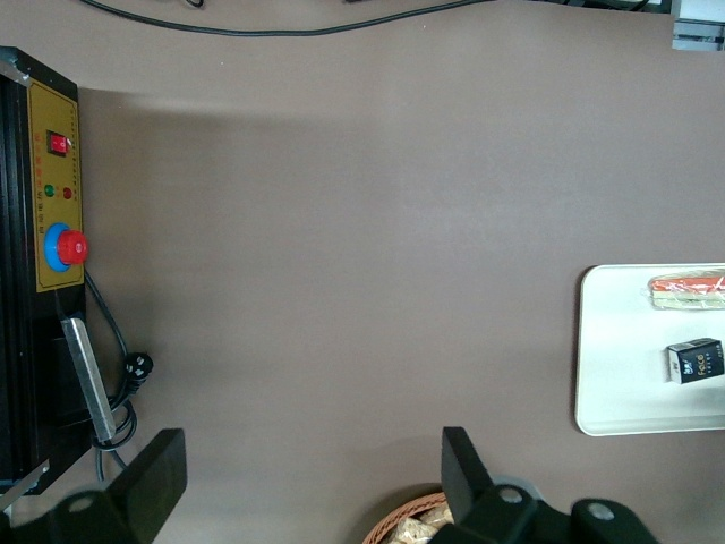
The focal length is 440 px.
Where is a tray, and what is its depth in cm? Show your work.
Location: (628, 396)
Edges: (650, 265), (650, 432)
Size in the image = 432 − 265 = 167 px
True size ≈ 25.8 cm
Depth = focal length × true size / size in the image = 440 × 25.8 / 167 = 68.0 cm
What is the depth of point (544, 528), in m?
0.092
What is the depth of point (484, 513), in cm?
8.9
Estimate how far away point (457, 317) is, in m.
0.621
